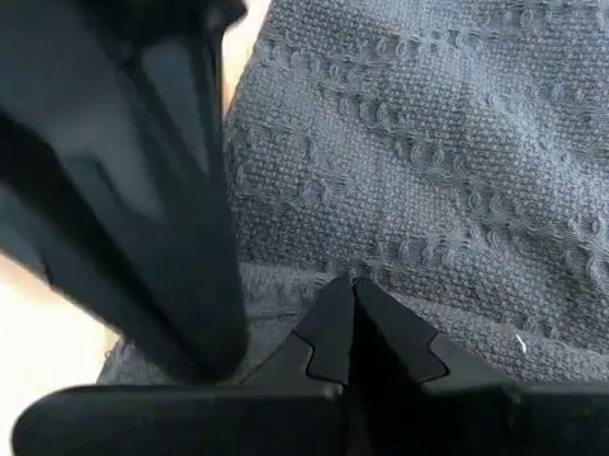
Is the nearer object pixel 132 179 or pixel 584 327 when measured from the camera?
pixel 132 179

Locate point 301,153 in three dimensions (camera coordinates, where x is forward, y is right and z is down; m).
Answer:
(0.126, -0.001, -0.023)

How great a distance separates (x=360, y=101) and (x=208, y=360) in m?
0.089

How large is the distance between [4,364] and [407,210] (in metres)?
0.124

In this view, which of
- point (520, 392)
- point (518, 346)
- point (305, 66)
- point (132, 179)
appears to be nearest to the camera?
point (520, 392)

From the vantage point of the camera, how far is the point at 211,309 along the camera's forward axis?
82 millimetres

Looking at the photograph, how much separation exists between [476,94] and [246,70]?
7.3 cm

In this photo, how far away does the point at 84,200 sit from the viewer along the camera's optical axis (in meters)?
0.070

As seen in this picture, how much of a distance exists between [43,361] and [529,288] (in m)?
0.137

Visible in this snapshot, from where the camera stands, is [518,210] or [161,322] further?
[518,210]

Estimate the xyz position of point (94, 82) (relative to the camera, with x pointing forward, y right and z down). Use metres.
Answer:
(0.062, -0.031, -0.022)

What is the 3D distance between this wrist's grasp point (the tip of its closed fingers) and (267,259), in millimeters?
29

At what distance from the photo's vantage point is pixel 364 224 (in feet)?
0.386

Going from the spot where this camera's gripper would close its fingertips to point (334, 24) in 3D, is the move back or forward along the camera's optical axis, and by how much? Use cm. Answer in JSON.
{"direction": "forward", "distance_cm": 2.5}

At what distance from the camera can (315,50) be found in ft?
0.441

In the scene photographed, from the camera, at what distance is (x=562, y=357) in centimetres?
9.9

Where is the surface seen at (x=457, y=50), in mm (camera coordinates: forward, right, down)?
(129, 49, -57)

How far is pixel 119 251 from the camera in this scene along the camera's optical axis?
73 millimetres

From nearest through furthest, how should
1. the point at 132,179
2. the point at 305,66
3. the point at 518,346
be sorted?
the point at 132,179, the point at 518,346, the point at 305,66

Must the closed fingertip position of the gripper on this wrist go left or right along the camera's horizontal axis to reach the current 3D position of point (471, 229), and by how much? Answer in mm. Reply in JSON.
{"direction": "right", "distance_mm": 34}

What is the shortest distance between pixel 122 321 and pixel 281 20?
0.107 metres

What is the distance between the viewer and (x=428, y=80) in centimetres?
12.5

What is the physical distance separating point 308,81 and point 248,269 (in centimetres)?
6.4

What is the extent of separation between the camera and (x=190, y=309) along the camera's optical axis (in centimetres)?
7.9

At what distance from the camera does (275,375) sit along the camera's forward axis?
0.059 metres

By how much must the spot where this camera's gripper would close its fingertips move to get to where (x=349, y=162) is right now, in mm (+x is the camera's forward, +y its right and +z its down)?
(16, 0, -39)

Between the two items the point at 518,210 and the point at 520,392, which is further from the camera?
the point at 518,210
